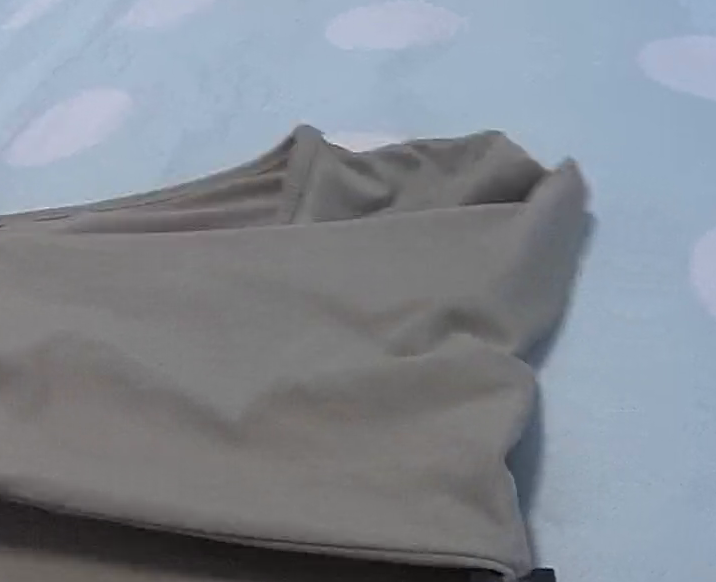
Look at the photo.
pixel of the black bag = not in the image
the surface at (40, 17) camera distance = 55.4 centimetres
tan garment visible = YES
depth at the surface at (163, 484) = 17.8 centimetres
